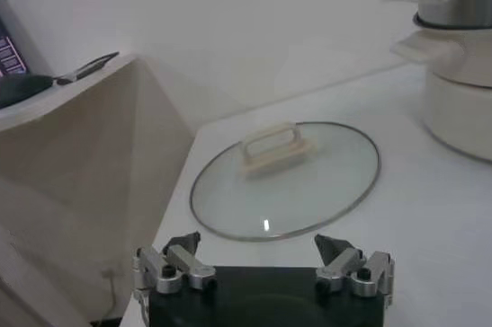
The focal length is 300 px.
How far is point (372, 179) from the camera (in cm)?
36.2
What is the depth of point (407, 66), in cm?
61.9
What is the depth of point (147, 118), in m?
0.72
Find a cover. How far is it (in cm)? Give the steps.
Location: (285, 177)
Edges: (192, 211), (377, 150)
Apparent size = sqrt((377 - 192)^2 + (211 - 150)^2) = 195 px
Real size ≈ 27.3 cm
Distance = focal length * real size / apparent size = 300 * 27.3 / 195 = 42.0 cm
